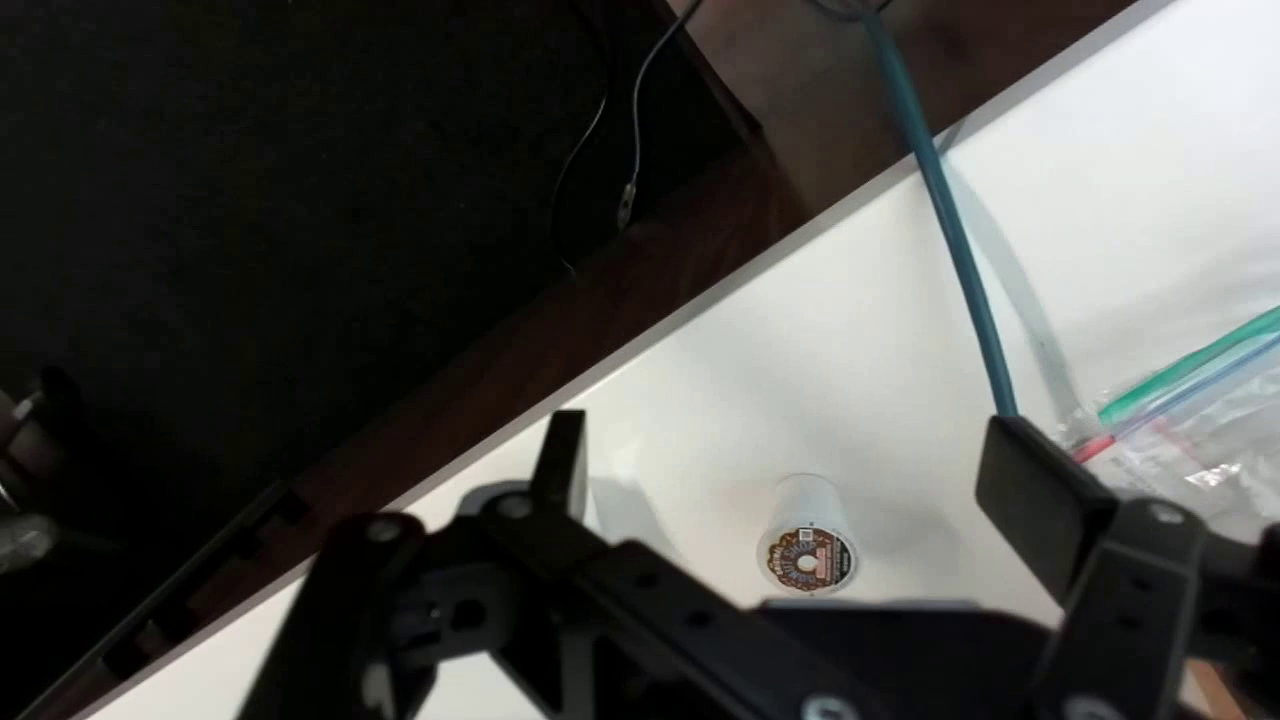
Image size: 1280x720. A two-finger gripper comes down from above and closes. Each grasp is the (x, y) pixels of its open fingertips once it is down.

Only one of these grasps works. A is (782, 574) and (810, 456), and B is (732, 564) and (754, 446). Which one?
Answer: A

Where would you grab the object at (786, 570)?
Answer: [[737, 518], [878, 520]]

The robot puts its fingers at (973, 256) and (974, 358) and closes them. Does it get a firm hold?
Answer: No

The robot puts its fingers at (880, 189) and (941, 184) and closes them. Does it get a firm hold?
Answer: No

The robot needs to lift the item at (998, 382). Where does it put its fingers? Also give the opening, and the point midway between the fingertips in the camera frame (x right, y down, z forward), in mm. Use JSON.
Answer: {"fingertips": [[928, 285], [1001, 260]], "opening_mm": 31, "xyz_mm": [139, -39, 321]}

